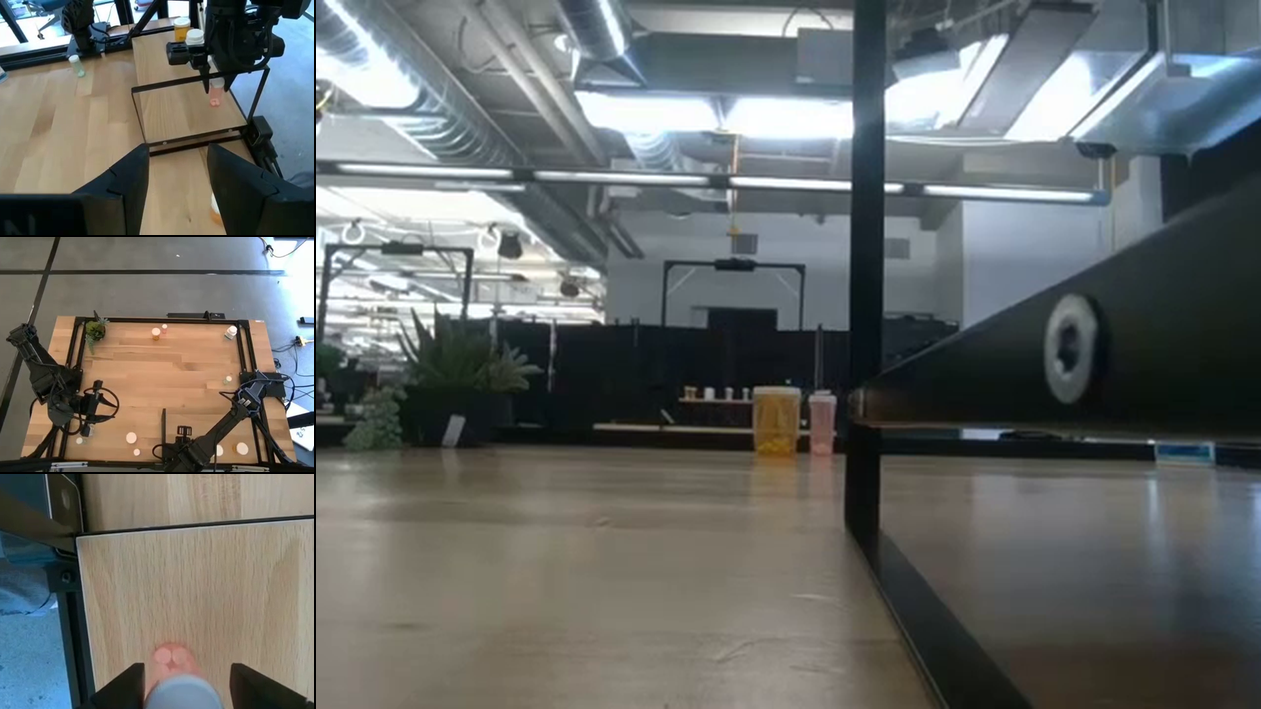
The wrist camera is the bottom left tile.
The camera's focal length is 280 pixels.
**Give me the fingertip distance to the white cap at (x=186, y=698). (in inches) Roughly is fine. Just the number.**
1

